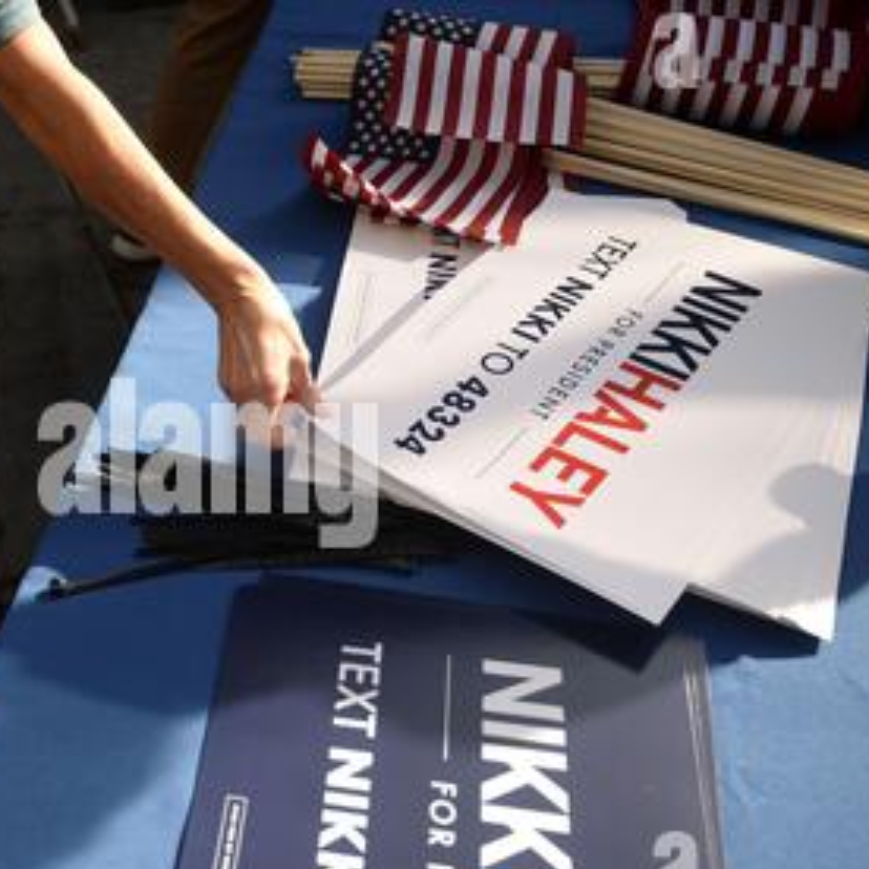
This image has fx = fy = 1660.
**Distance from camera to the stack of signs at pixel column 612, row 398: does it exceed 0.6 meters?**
Yes

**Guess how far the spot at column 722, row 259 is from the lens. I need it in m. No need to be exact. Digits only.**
1.7

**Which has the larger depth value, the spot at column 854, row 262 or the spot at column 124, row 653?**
spot at column 854, row 262

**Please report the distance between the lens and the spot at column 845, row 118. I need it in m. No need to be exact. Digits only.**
1.8

